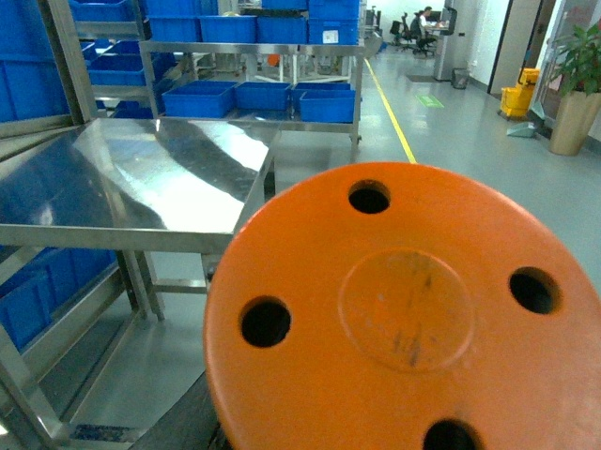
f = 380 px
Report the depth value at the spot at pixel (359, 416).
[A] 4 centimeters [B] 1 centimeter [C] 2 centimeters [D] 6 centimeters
D

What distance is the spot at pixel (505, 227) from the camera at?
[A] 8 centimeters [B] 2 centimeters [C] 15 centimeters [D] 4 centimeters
A

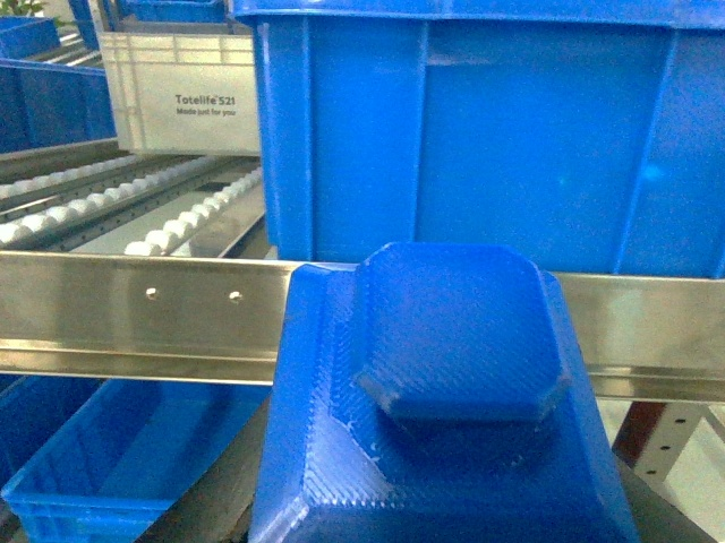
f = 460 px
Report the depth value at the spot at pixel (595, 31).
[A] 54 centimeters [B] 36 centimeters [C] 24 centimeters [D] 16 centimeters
C

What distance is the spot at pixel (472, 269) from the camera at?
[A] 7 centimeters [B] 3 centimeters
A

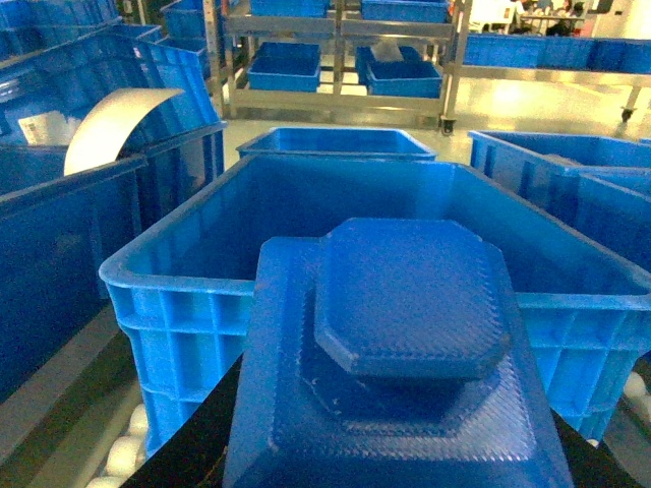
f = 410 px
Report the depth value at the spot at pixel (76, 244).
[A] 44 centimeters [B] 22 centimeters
A

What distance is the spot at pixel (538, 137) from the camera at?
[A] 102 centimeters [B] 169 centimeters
A

